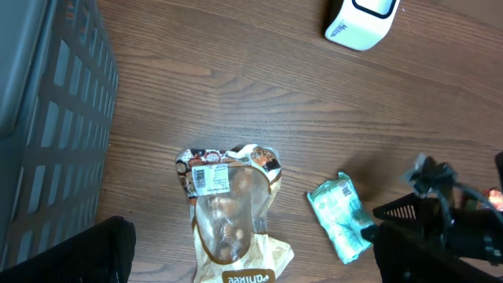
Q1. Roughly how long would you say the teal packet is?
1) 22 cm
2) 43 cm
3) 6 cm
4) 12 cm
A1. 4

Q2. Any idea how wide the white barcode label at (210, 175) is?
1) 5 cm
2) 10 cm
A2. 1

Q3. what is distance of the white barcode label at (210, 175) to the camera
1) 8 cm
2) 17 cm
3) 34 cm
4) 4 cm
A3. 3

